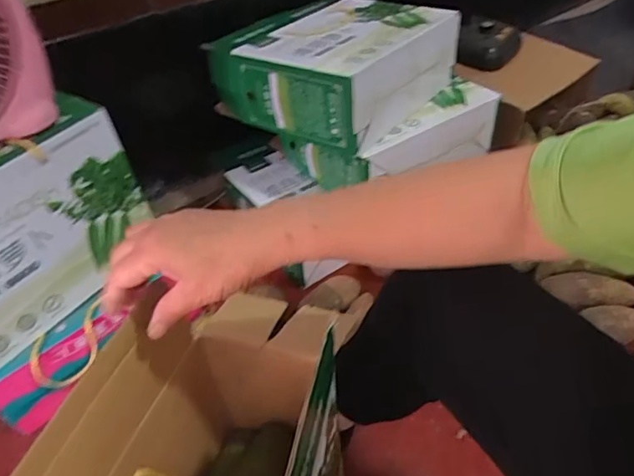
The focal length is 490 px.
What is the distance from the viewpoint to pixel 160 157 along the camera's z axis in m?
1.484

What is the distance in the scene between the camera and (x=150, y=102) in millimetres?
1347

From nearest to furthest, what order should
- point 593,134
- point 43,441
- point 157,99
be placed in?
point 593,134 < point 43,441 < point 157,99

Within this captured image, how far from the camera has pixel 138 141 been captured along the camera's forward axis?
1.455 metres

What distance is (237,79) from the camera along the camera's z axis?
0.881 metres

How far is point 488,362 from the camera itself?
486 millimetres

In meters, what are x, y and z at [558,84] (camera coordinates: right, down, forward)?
(0.703, -0.446, 1.387)

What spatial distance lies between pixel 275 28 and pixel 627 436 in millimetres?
860

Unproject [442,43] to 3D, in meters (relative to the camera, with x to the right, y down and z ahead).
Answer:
(0.240, -0.372, 0.916)

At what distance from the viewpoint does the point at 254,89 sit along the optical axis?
0.871 metres

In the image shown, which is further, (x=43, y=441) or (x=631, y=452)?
(x=631, y=452)

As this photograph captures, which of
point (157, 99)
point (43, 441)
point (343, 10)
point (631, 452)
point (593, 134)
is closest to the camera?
point (593, 134)

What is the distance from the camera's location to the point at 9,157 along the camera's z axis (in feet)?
2.162

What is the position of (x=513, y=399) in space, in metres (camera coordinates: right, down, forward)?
(0.197, 0.162, 0.486)

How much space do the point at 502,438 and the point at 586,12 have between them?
200.7 centimetres

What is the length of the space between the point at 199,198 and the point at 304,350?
2.777 feet

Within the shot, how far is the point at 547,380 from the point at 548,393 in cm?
1.4

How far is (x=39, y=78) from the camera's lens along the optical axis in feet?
2.275

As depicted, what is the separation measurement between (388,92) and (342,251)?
566mm

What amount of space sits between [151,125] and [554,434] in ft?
4.183

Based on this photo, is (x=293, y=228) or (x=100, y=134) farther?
(x=100, y=134)

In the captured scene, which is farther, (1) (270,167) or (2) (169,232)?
(1) (270,167)

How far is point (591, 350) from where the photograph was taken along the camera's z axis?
0.465 m
